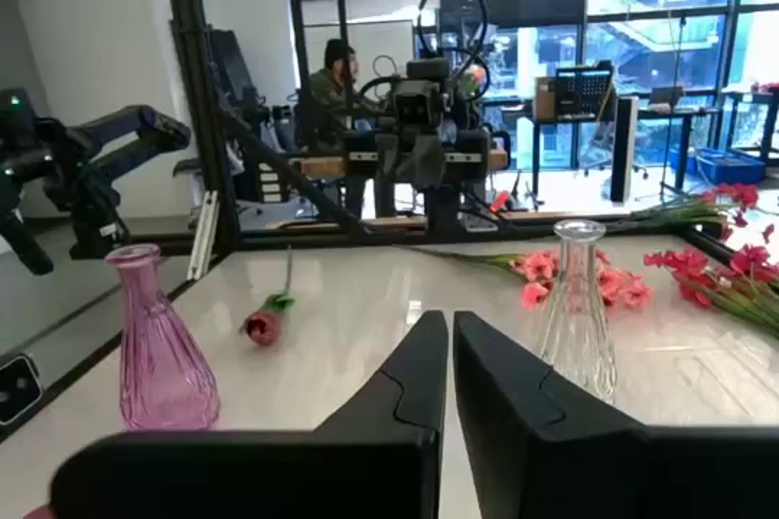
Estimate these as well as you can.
Quick one: fingertip distance to the pink vase at (170,401)?

12.3in

